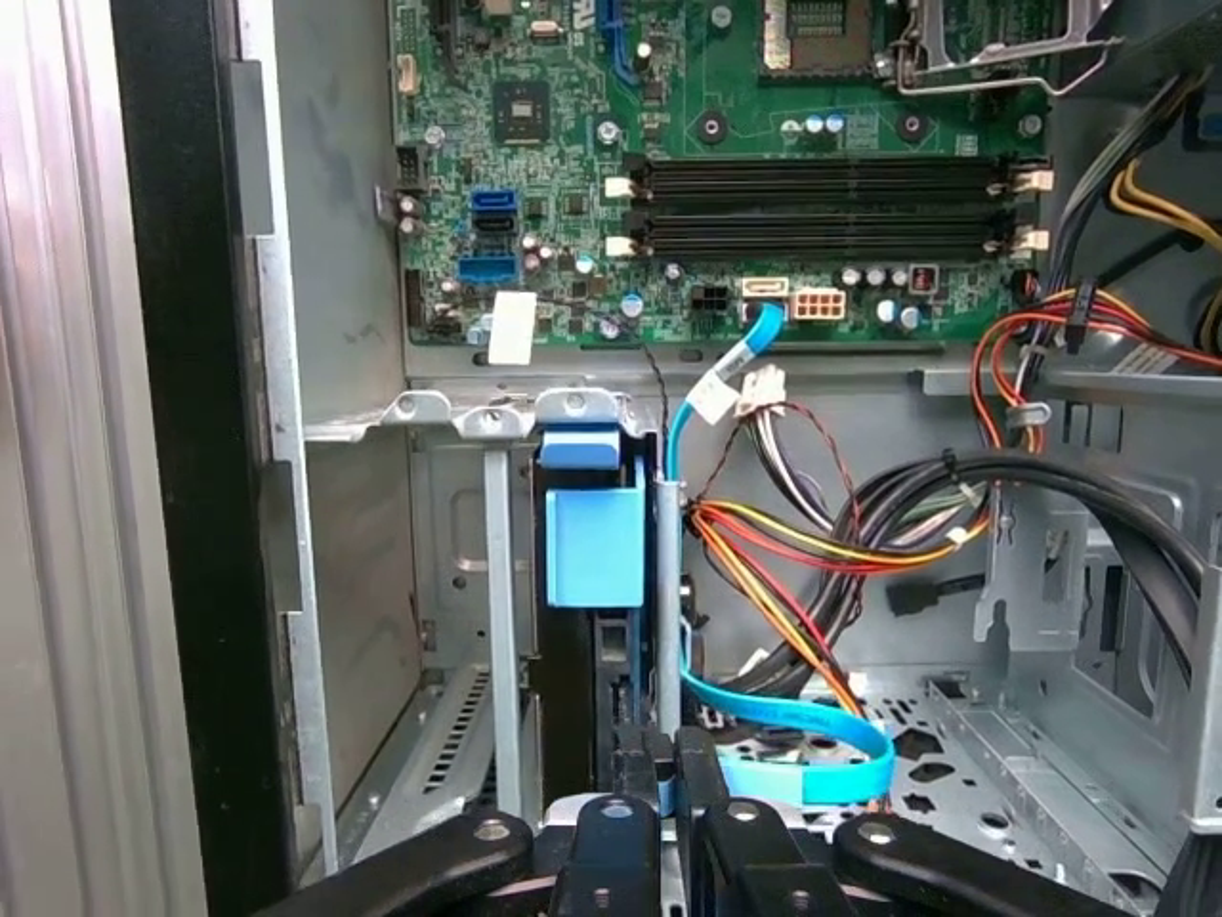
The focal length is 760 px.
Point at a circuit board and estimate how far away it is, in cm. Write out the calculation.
Pixel: (527, 100)
Edges: (403, 172), (1009, 172)
Size in the image = 1009 - 403 = 606 px
Actual size: about 22.5 cm
Distance = focal length * actual size / size in the image = 760 * 22.5 / 606 = 28.2 cm
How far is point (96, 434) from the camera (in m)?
0.324
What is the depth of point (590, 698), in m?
0.175
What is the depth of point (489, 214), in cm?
28.5
